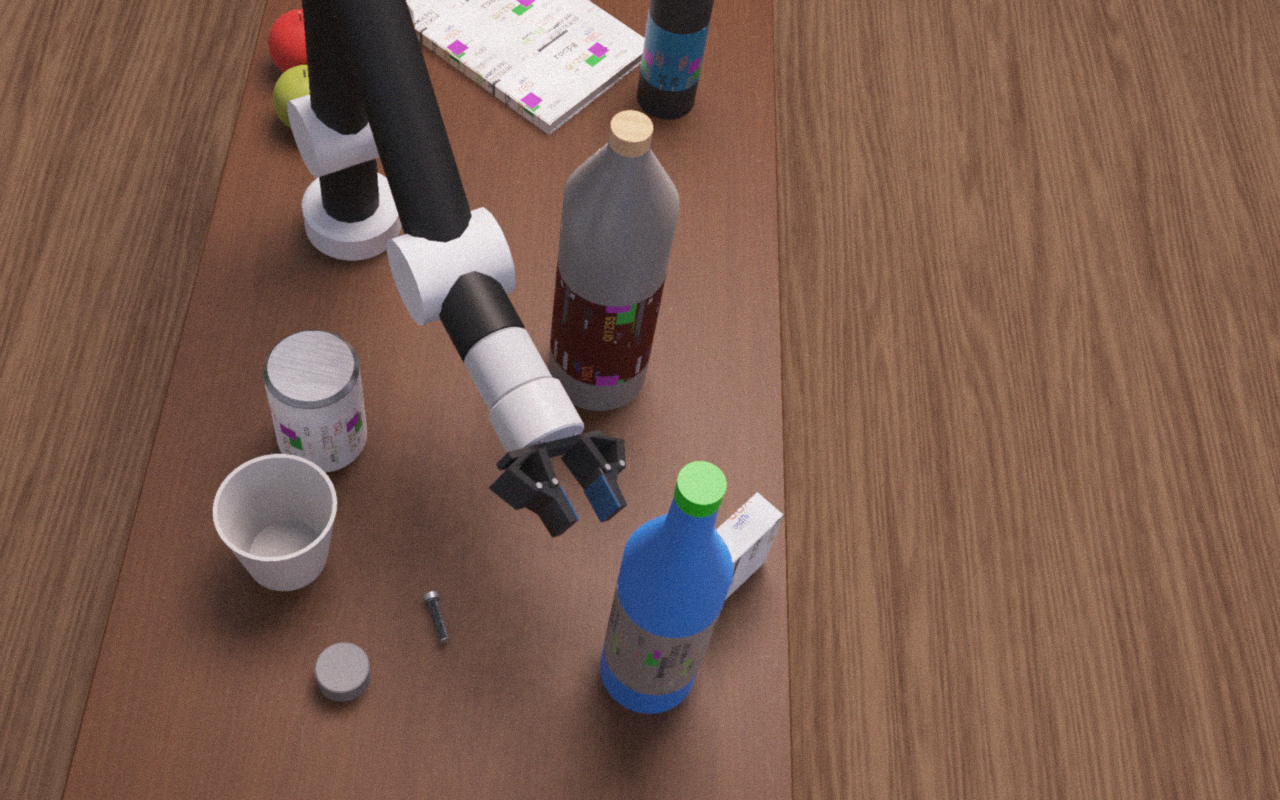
**What's the distance between the bottle seen at <668, 597> and the book seen at <532, 51>?**
718 mm

**Is distance camera to pixel <639, 90> smaller than 3000 mm? Return a boolean.**
true

**Is pixel <311, 558> or the book seen at <532, 51> the nearer one?**
pixel <311, 558>

